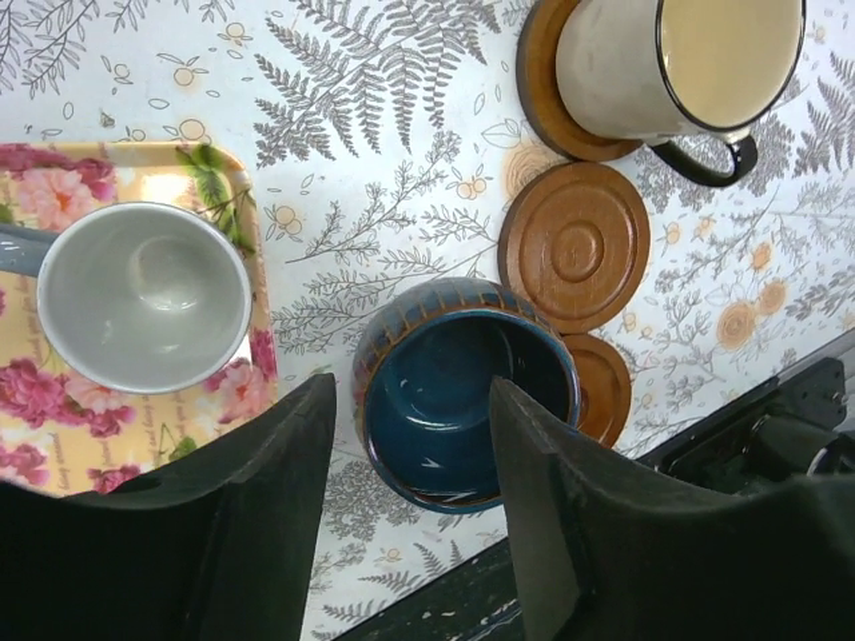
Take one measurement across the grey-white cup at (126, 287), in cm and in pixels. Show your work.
Physical size ≈ 6.7 cm
Opposite edges: (112, 205), (146, 393)
Size in pixels = √((146 - 112)² + (393 - 205)²) = 191 px
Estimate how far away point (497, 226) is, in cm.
32.2
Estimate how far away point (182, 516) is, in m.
0.06
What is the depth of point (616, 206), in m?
0.34
